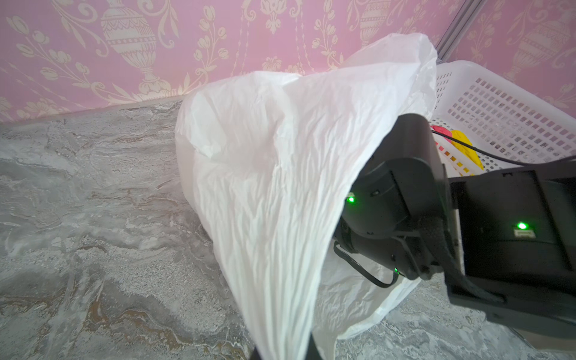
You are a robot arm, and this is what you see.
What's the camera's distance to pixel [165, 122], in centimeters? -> 41.7cm
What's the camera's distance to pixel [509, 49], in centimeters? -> 55.1cm
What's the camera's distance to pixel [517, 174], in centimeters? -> 12.5cm
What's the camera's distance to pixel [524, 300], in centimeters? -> 10.0cm
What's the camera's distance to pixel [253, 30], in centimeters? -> 44.4cm
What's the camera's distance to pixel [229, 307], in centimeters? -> 25.5cm
